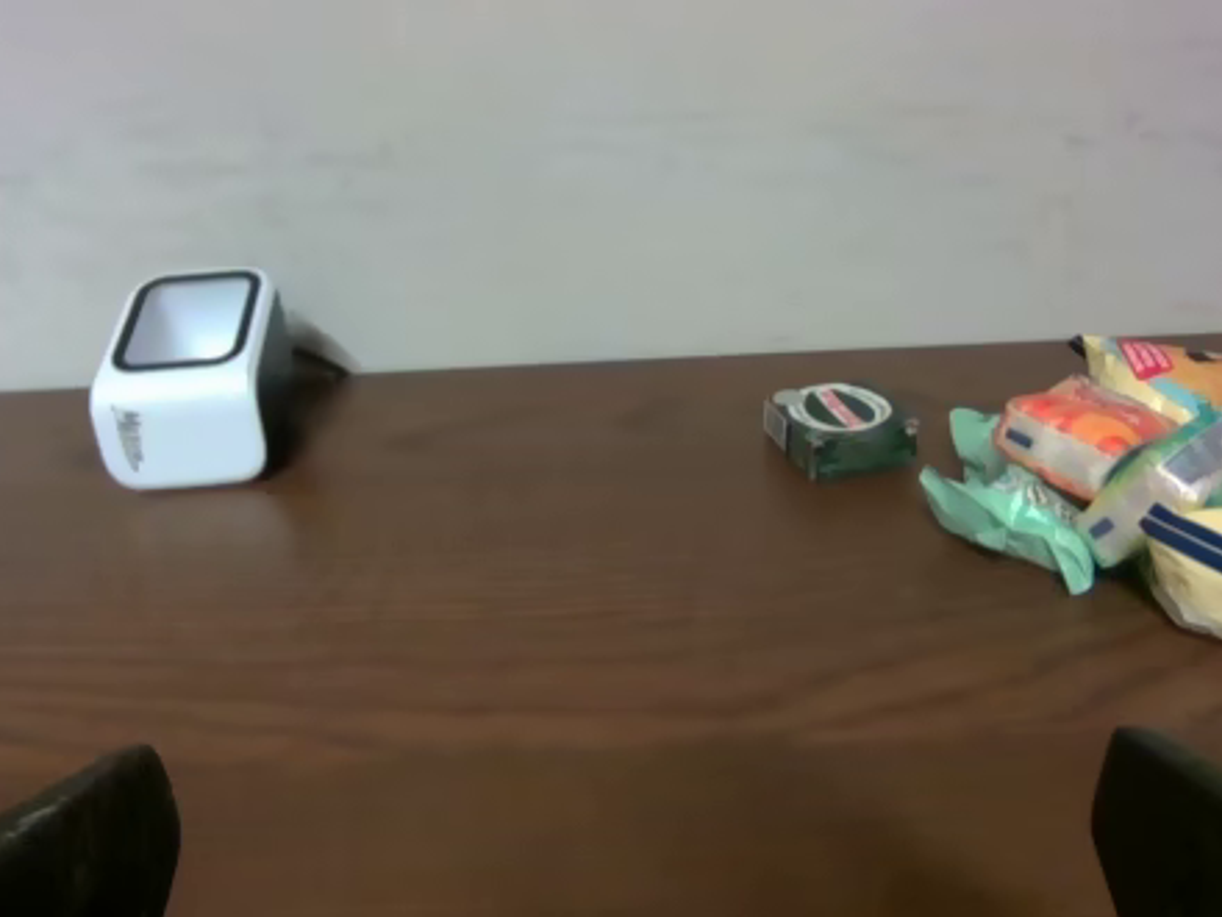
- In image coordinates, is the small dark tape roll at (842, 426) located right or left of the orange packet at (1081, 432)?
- Left.
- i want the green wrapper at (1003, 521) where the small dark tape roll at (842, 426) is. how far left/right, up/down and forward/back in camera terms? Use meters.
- 0.055 meters to the left, then 0.048 meters up, then 0.073 meters forward.
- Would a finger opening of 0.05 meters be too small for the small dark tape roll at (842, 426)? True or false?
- True.
